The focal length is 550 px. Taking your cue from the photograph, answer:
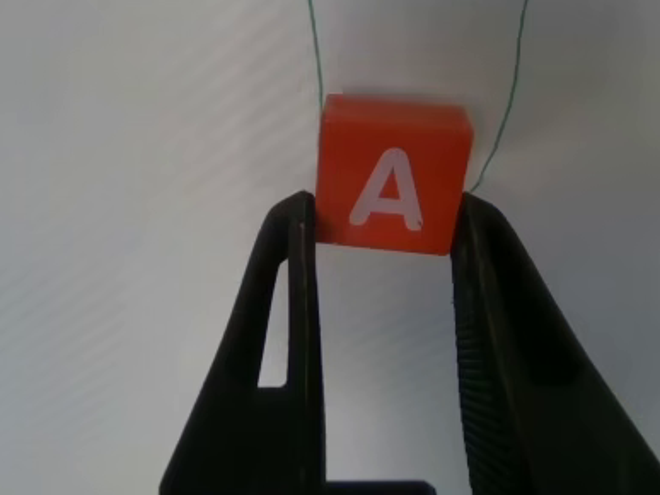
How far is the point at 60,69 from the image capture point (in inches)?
5.26

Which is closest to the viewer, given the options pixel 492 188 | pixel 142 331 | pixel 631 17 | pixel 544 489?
pixel 544 489

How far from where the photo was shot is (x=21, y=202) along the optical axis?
0.152 m

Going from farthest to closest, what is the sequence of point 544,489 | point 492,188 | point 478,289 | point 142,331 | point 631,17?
point 142,331
point 492,188
point 631,17
point 478,289
point 544,489

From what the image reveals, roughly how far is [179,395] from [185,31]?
0.113 m

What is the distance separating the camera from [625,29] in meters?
0.119

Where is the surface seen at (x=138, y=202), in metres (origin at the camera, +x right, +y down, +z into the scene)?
(-0.052, -0.012, 0.149)

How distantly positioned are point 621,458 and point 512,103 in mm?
85

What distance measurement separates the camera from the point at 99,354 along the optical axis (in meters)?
0.175

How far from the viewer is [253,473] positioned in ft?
0.228

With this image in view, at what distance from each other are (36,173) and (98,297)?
4.0cm

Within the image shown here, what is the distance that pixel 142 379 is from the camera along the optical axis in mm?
179

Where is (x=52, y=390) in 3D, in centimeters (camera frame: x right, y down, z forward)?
(-9.3, 4.7, 18.4)

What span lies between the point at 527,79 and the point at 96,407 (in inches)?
6.54

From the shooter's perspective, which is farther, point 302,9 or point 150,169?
point 150,169

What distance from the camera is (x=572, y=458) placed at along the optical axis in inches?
2.69

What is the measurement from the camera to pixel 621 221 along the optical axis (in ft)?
0.457

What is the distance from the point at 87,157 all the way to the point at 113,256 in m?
0.030

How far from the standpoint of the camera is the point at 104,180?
0.147 metres

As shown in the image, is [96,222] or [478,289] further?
[96,222]

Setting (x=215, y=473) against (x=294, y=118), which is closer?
(x=215, y=473)

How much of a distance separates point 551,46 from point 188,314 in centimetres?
12.0

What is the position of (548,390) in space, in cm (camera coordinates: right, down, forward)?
(3.1, 2.0, 7.7)
